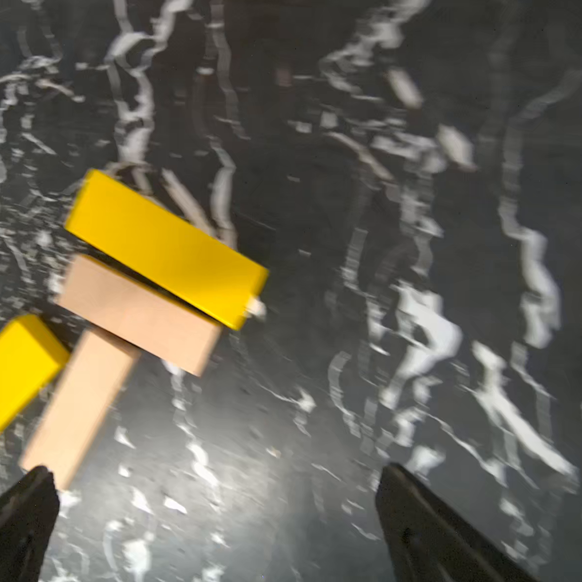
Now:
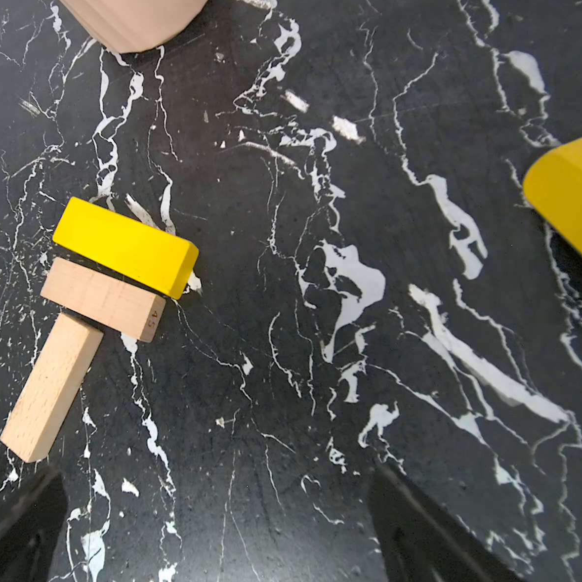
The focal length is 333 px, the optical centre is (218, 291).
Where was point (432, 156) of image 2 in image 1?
[537, 208]
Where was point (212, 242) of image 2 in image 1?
[280, 261]
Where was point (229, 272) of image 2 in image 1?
[297, 301]
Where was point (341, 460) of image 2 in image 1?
hidden
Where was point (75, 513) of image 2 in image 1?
[114, 525]
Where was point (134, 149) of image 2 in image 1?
[174, 100]
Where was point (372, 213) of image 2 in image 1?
[460, 260]
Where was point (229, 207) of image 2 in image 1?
[303, 219]
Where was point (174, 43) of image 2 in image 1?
out of view
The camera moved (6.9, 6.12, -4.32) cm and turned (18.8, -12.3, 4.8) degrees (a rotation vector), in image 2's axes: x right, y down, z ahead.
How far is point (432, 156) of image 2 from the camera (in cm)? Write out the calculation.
In image 1: (537, 208)
Lens distortion: small, but non-square pixels can throw off triangulation
Depth ≈ 17.1 cm
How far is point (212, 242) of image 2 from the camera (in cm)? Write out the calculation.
In image 1: (280, 261)
Lens distortion: small
With the camera's turn undone = (280, 261) rotated by (-18.8, 12.3, -4.8) degrees = (363, 365)
Disparity in x = 363 - 212 = 151 px
Pixels from centre = 363 - 218 = 145 px
Depth = (focal length × move right - pixels from centre × move ahead) / disparity = (333 × 6.9 - 145 × (-4.32)) / 151 = (2297.7 - (-626.4)) / 151 = 2924.1 / 151 = 19.4 cm
